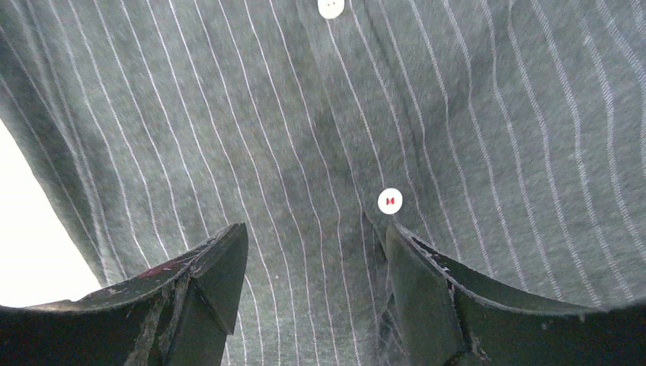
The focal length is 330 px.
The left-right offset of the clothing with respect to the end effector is 57mm left.
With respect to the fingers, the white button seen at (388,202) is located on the right.
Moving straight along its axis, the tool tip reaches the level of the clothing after 54mm.
